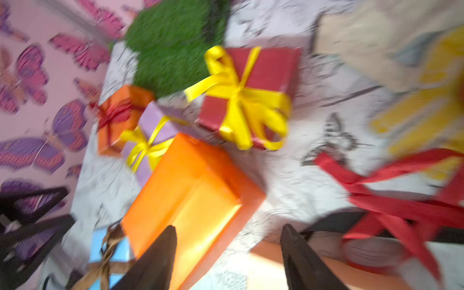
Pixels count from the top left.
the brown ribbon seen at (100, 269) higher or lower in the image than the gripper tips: Lower.
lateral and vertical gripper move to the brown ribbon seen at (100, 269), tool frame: 239 millimeters left, 247 millimeters down.
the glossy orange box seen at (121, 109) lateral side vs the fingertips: Left.
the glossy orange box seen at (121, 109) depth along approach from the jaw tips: 297 millimeters.
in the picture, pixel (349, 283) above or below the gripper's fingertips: Below.
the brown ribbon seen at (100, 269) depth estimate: 304 millimeters.
